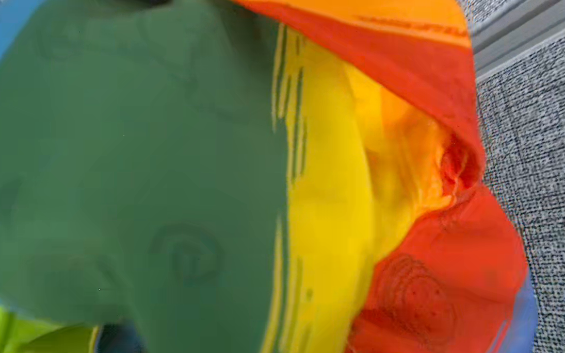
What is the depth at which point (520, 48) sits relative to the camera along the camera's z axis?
36.3 centimetres

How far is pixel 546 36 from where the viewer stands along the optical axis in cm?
34.4

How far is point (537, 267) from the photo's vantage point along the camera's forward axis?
1.181ft

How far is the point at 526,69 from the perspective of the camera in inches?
14.59

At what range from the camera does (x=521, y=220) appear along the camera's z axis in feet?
1.223

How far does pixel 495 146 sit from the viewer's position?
0.400m
